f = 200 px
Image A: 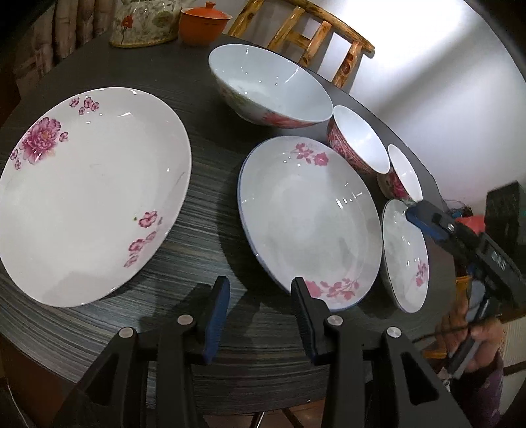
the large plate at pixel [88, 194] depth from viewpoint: 11.4 centimetres
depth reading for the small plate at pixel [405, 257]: 26.0 centimetres
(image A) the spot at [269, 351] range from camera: 14.4 centimetres
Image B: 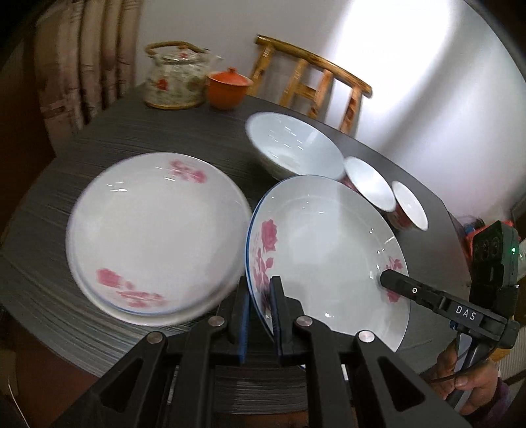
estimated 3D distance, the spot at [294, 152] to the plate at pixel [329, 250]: 19.9 centimetres
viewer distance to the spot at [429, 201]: 52.1 centimetres
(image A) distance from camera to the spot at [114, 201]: 12.3 centimetres
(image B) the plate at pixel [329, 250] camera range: 17.5 centimetres
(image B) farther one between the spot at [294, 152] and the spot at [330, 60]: the spot at [330, 60]
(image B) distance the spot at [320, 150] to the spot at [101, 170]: 32.7 centimetres
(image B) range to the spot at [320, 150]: 29.7 centimetres
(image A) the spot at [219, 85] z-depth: 14.4 centimetres
